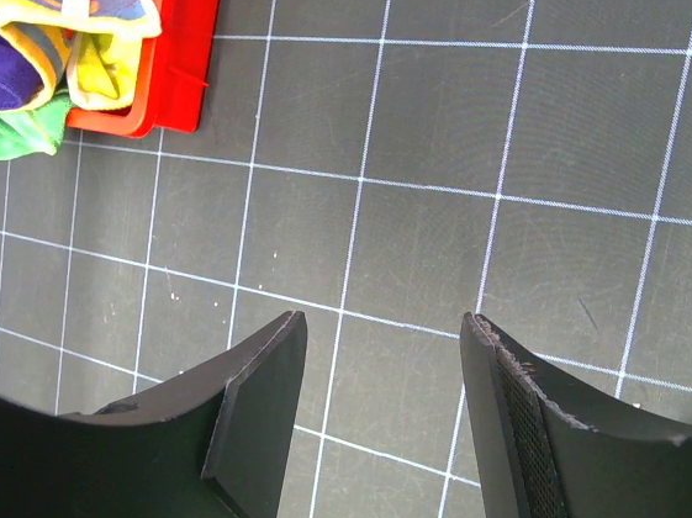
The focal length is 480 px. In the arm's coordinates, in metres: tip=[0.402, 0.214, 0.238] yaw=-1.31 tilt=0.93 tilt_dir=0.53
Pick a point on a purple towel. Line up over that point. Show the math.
Purple towel: at (16, 80)
Where the gripper would land: (488, 290)
Error right in the picture ≈ -0.334 m
Error up in the picture ≈ 0.155 m
Picture right, in the arm's axes = (cos(yaw), sin(yaw)) = (cos(-1.31), sin(-1.31)) = (0.258, -0.966)
Picture up, in the arm's axes = (-sin(yaw), cos(yaw)) = (0.966, 0.258)
Move = error right * picture right + error up * picture up = -0.334 * (0.258, -0.966) + 0.155 * (0.966, 0.258) = (0.064, 0.363) m
Target = tip + move = (0.402, 0.214) + (0.064, 0.363) = (0.466, 0.577) m
Length of the move = sqrt(0.064^2 + 0.363^2) = 0.369 m
Lined up before the move (within 0.02 m)? 0.369 >= 0.02, so no
